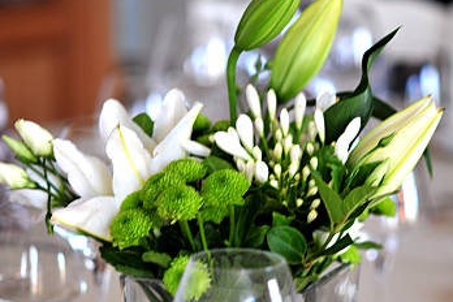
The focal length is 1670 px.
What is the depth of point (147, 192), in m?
1.03
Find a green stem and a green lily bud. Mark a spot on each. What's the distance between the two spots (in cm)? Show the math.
Green stem: at (232, 82), depth ≈ 109.4 cm
Green lily bud: at (306, 46), depth ≈ 113.0 cm
Difference across the image ≈ 5.7 cm
Depth difference = 113.0 − 109.4 = 3.6 cm
Total distance = √(difference across the image² + depth difference²) = √(5.7² + 3.6²) = 6.7 cm
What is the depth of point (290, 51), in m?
1.13
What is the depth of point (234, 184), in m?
1.03
